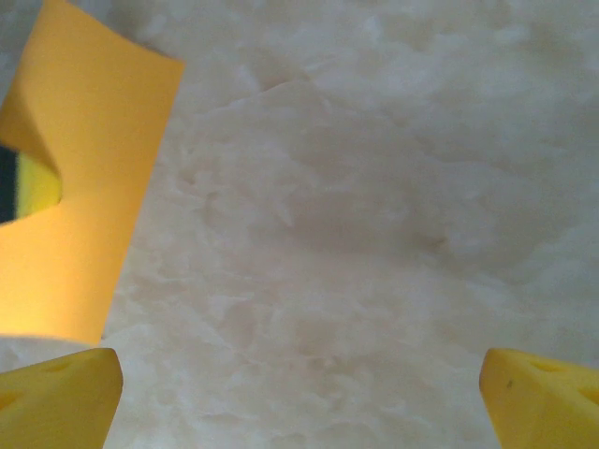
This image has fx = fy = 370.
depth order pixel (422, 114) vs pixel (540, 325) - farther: pixel (422, 114)
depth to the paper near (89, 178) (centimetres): 22.5
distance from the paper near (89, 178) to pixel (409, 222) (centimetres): 19.3
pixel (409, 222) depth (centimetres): 20.3
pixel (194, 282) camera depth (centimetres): 22.1
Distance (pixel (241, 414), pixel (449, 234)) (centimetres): 15.0
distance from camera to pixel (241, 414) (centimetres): 20.1
